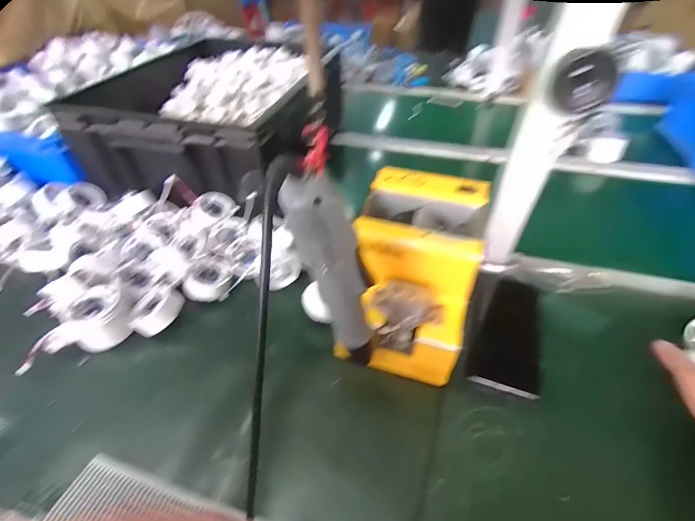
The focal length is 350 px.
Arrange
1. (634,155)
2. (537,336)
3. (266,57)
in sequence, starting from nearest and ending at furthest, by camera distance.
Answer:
(537,336) → (266,57) → (634,155)

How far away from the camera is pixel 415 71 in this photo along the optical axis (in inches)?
43.14

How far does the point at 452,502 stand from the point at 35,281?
600 millimetres

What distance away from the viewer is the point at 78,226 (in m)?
0.537

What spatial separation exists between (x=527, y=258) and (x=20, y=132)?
85.7 cm

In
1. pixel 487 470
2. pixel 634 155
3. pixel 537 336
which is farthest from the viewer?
pixel 634 155

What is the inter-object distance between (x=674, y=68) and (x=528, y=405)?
104.8 cm

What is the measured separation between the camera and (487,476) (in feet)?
1.048

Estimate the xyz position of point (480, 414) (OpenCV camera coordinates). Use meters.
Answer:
(0.135, 0.156, 0.355)

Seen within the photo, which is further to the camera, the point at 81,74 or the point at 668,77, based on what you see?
the point at 668,77

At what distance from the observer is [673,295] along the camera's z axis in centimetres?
43.8

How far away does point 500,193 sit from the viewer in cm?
42.3

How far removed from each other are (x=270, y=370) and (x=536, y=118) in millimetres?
393

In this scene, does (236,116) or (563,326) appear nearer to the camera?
(563,326)

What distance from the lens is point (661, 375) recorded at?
0.372 m

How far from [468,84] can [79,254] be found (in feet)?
3.405

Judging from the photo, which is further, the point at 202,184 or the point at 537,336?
the point at 202,184

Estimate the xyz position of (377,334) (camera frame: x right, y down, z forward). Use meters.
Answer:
(0.029, 0.072, 0.340)

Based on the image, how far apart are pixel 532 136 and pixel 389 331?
257 millimetres

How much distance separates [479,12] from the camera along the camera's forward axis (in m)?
2.055

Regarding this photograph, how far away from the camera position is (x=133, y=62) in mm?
791

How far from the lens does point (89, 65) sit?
744 millimetres

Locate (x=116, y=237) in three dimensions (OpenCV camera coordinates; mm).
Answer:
(-341, -33, 518)
